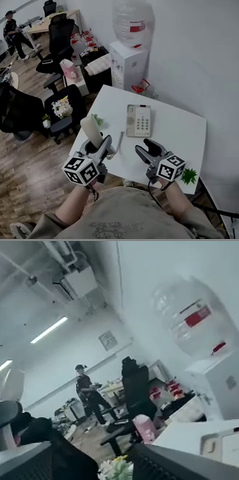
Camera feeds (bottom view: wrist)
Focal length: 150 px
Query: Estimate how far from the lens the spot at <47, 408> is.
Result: ~5.06m.
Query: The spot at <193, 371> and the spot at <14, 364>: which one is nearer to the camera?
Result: The spot at <193, 371>.
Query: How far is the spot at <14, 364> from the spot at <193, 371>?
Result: ~5.72m.
